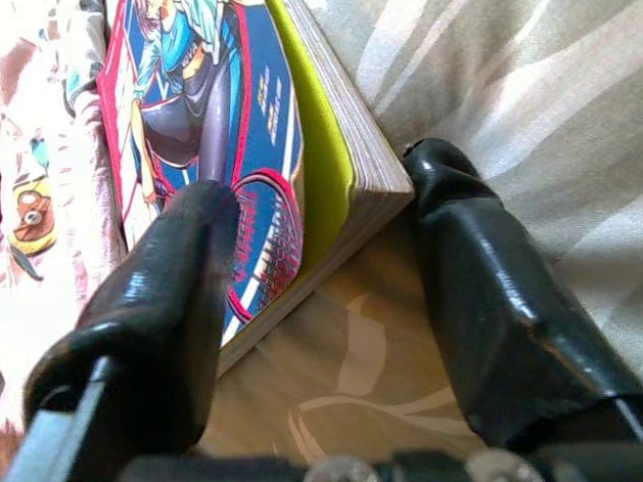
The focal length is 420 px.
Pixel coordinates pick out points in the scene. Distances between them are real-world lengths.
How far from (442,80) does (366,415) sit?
0.092 m

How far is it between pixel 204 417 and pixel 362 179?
2.03 inches

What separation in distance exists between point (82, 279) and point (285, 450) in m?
0.163

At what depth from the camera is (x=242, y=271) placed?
10.9 cm

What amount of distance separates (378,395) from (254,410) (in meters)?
0.061

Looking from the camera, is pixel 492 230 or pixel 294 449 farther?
pixel 294 449

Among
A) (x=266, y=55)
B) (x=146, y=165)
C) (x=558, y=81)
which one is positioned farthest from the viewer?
(x=146, y=165)

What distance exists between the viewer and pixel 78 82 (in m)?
0.255

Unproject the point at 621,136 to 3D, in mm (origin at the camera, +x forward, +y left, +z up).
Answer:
(65, -48, 17)

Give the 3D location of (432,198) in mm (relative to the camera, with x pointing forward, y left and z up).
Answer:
(84, -23, 9)

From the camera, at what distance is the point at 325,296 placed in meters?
0.105

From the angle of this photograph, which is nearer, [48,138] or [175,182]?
[175,182]

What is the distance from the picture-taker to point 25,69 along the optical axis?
0.352 meters

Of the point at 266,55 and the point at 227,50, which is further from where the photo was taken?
the point at 227,50

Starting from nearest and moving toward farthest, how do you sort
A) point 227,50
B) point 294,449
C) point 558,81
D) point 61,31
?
1. point 558,81
2. point 227,50
3. point 294,449
4. point 61,31

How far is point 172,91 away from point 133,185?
2.35 inches

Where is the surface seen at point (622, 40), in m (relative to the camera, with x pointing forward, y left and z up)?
(0.063, -0.047, 0.031)

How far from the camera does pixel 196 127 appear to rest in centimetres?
13.8

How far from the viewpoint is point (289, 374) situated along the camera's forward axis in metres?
0.129

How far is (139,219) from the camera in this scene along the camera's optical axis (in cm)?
18.6

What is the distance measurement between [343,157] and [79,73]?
0.844 feet

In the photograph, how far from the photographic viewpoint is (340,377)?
4.57 inches

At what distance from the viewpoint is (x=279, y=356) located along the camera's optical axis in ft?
0.416
